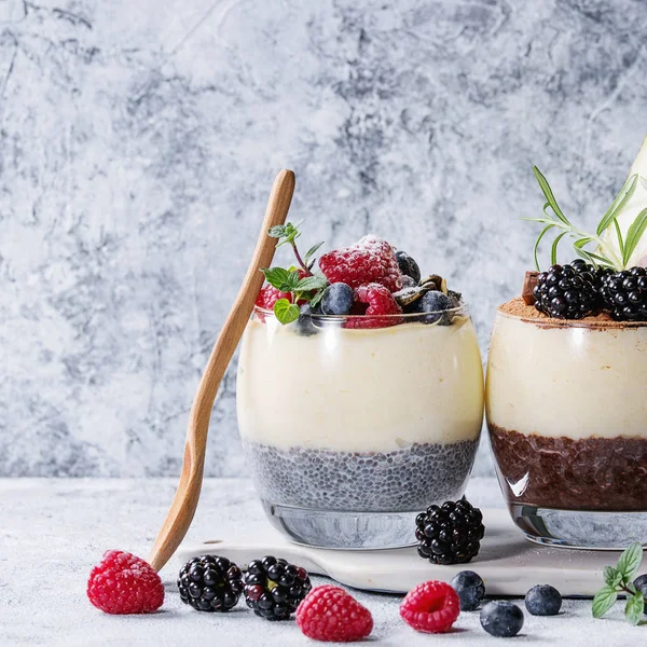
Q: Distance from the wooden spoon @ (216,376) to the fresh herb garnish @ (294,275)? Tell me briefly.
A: approx 5.7cm
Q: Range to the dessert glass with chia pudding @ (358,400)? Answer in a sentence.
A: The dessert glass with chia pudding @ (358,400) sits about 55.6cm away.
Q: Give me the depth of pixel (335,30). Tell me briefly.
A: Roughly 77.0cm from the viewpoint.
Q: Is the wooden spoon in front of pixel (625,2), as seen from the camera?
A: Yes
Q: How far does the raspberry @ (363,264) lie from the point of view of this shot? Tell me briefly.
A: Estimated at 56.1cm.
